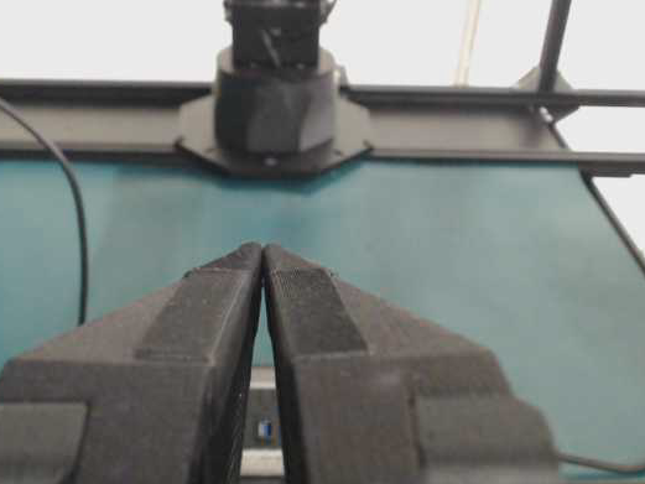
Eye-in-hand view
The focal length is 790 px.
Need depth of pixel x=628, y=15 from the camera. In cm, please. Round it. 106cm
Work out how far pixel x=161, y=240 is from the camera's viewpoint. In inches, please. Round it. 26in
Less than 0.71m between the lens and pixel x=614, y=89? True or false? false
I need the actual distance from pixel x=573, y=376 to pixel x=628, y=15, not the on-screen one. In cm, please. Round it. 69cm
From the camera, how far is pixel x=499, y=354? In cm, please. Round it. 56cm
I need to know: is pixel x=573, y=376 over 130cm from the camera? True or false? false
